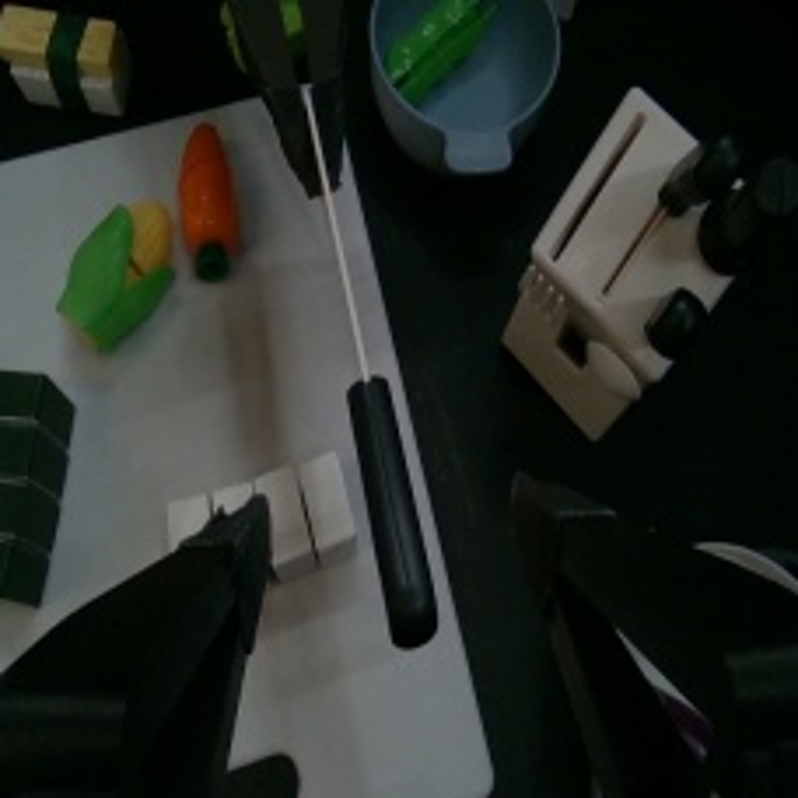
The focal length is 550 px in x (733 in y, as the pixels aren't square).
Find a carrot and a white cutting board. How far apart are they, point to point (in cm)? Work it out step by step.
Carrot: at (211, 215), depth ≈ 33.2 cm
White cutting board: at (250, 376), depth ≈ 33.4 cm
Difference in the image plane ≈ 7.7 cm
Depth difference = 33.4 - 33.2 = 0.2 cm
Distance = √(difference in the image plane² + depth difference²) = √(7.7² + 0.2²) = 7.7 cm
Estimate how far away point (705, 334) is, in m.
0.346
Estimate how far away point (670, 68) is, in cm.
40.1
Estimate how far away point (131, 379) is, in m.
0.333
